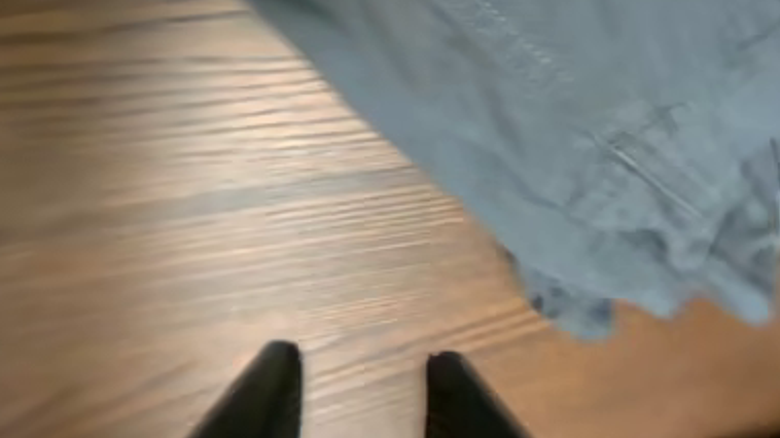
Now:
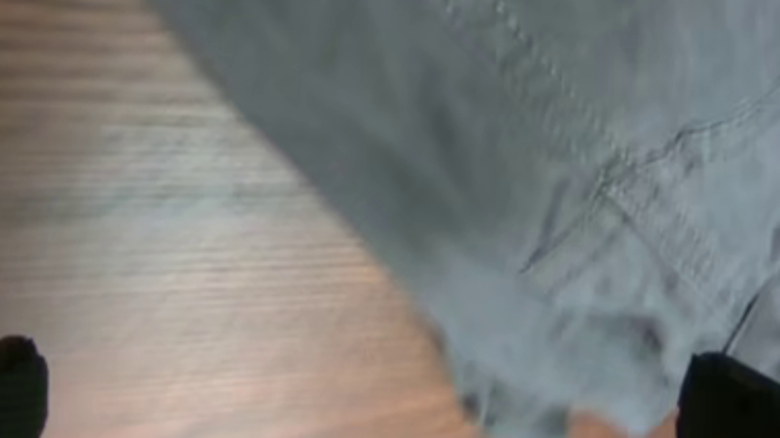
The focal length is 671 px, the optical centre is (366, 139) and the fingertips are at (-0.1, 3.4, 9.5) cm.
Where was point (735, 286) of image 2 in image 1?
[716, 204]
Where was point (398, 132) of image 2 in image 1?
[480, 135]
